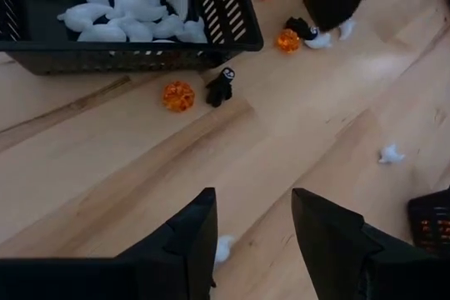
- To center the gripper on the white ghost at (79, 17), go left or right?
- left
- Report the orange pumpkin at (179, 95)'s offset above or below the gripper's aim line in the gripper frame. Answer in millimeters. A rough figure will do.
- up by 26 mm
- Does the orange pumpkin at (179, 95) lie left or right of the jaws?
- left
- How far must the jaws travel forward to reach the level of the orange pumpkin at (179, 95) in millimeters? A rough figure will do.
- 108 mm
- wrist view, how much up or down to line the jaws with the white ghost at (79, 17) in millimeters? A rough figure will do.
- up by 79 mm
